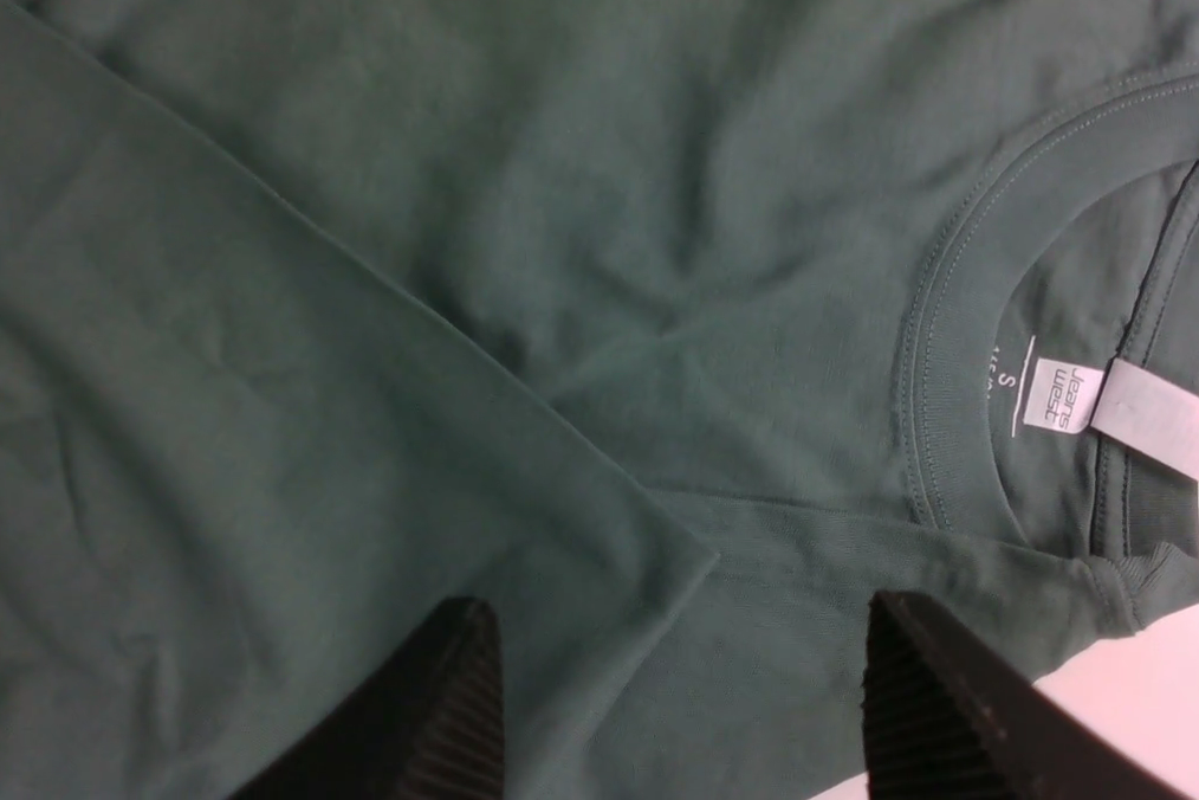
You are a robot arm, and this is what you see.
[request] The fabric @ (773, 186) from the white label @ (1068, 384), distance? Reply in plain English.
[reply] The Euclidean distance from the fabric @ (773, 186) to the white label @ (1068, 384) measures 105 mm.
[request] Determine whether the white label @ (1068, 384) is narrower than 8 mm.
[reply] no
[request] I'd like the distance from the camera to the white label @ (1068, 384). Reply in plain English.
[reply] The white label @ (1068, 384) has a depth from the camera of 316 mm.
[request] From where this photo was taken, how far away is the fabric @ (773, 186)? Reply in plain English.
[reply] The depth of the fabric @ (773, 186) is 300 mm.
